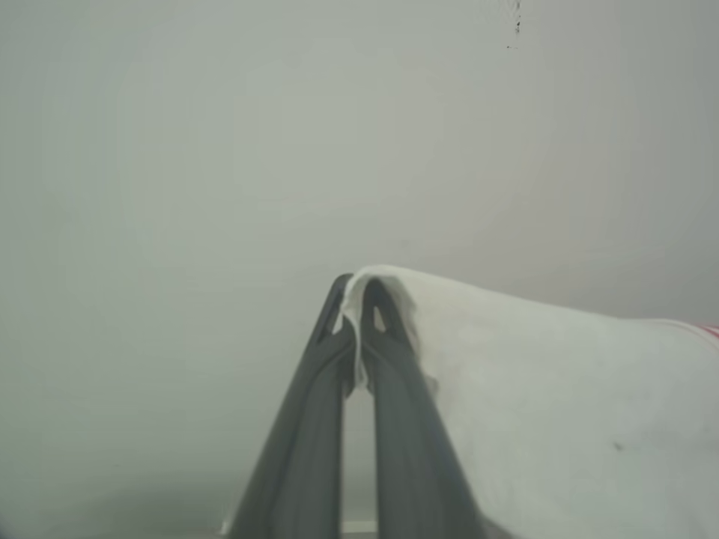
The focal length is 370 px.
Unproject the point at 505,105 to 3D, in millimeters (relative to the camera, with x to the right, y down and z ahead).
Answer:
(154, -173, 373)

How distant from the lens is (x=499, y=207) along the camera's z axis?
41.3 centimetres

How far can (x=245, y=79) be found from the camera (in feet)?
1.180

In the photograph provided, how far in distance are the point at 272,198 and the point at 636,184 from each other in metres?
0.414

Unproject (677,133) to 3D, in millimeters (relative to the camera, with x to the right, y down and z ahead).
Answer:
(353, -151, 376)

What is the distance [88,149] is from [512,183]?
0.456 metres

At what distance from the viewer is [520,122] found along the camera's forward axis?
37.9 cm

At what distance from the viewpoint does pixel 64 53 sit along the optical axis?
35.1cm

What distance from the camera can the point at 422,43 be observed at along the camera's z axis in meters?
0.359

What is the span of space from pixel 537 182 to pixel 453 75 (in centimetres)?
15.1

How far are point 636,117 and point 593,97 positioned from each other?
0.180 feet

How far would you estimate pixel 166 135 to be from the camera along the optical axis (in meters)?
0.376

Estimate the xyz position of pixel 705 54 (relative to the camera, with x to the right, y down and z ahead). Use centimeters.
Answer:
(37.1, -23.1, 35.1)

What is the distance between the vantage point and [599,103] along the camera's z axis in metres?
0.370

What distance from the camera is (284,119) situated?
1.216 ft

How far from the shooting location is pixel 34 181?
1.272ft

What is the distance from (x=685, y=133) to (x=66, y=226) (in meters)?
0.690

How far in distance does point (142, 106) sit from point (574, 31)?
44.6 cm
